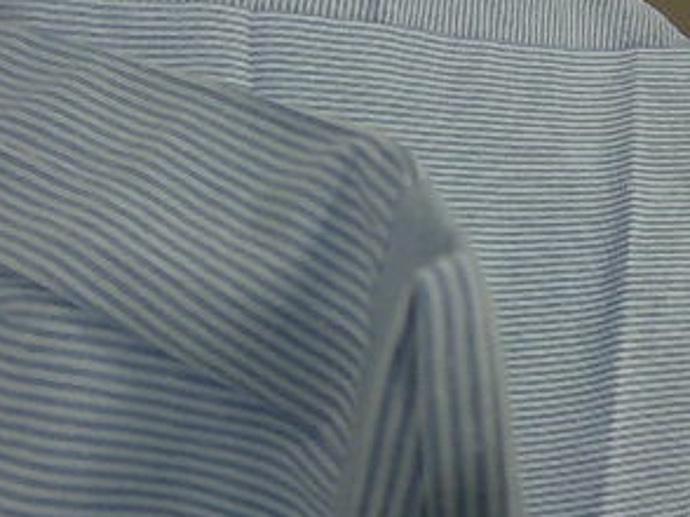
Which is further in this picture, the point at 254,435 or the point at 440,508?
the point at 254,435

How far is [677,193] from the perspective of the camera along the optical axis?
0.372 m

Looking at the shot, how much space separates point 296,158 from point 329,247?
0.025 m

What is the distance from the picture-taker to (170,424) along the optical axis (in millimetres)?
267

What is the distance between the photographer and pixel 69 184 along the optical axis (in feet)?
0.880

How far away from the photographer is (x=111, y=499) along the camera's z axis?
259 millimetres

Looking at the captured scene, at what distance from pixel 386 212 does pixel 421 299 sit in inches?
4.47

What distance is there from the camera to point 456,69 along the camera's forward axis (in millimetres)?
335

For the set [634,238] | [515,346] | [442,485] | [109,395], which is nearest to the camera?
[442,485]

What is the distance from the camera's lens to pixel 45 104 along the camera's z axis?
10.70 inches

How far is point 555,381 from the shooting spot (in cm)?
32.5

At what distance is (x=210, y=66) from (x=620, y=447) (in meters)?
0.166

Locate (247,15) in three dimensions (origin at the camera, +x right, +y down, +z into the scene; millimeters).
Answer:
(-27, -68, 302)

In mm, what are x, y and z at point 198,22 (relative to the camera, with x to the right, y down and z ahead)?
(-40, -64, 295)

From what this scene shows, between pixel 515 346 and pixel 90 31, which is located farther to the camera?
pixel 515 346

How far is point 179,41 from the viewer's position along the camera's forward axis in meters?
0.291

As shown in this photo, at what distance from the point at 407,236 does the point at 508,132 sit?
183mm

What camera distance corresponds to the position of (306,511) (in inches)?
10.91

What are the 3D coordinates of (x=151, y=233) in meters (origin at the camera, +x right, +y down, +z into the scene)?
(-0.047, -0.006, 0.269)

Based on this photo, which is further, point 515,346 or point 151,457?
point 515,346

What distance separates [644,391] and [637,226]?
2.13 inches

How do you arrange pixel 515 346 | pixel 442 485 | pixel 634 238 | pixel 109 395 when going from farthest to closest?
pixel 634 238, pixel 515 346, pixel 109 395, pixel 442 485

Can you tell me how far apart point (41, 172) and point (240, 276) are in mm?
54
